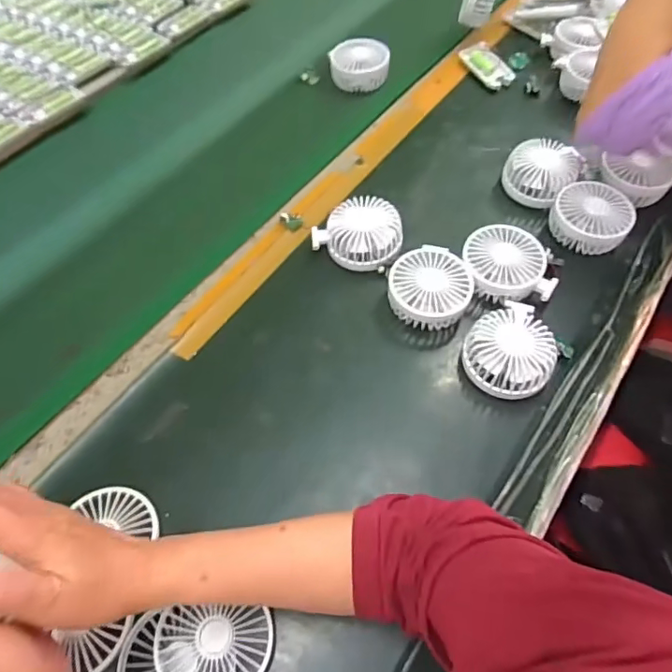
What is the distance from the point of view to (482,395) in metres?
0.534

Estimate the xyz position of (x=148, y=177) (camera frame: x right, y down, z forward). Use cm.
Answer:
(-25.1, -21.3, 69.0)

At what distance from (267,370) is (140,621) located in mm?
250

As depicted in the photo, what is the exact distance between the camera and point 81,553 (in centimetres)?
32.3

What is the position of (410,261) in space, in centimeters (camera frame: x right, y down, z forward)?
(8.2, -8.2, 57.0)

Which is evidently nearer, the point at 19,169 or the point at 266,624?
the point at 266,624

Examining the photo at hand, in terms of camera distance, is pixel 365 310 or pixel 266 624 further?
pixel 365 310

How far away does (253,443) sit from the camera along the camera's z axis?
52.7 centimetres

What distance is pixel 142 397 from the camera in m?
0.521

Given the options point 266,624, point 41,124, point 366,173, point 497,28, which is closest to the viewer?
point 266,624

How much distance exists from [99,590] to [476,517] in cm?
25.0

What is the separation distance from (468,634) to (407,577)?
80mm

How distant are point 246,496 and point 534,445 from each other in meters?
0.280

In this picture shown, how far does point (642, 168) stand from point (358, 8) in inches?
25.33

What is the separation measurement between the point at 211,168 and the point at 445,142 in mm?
324

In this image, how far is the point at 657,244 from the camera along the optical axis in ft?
2.047

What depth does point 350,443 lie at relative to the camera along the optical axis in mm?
538

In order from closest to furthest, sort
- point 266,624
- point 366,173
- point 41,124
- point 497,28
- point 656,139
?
point 266,624 → point 656,139 → point 366,173 → point 41,124 → point 497,28

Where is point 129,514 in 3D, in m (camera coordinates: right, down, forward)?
(-0.180, 0.156, 0.459)

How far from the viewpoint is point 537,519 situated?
1.545ft

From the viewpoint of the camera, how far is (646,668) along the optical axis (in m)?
0.192

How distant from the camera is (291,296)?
0.594 metres

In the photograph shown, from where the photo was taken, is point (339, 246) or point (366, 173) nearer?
point (339, 246)
